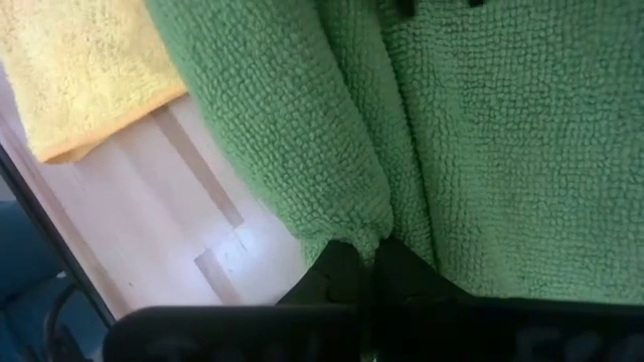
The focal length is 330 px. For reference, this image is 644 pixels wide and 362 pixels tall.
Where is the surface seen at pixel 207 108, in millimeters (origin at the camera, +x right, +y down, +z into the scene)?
(-31, -21, 89)

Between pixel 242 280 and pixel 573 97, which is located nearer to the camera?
pixel 573 97

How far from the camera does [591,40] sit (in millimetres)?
80

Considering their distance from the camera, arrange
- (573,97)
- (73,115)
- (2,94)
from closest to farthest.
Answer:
(573,97) < (73,115) < (2,94)

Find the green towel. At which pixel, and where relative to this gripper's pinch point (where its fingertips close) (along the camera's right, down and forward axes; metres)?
(346, 217), offset (-0.004, -0.009, -0.021)

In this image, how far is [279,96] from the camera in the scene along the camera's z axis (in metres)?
0.083

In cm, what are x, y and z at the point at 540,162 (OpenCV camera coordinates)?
(6.1, -0.6, 9.0)

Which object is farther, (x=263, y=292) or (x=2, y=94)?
(x=2, y=94)

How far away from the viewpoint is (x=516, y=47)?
8.5 cm

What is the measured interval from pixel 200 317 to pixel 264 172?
5.7 cm

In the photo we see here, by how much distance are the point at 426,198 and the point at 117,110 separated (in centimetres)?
13.5

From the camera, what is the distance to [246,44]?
8.2cm

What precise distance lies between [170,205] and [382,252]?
0.127 metres

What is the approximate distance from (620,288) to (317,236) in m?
0.086

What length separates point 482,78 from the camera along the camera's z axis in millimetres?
90

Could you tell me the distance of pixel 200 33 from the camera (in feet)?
0.273

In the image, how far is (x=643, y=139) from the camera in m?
0.080

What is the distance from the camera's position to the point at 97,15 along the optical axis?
0.443ft
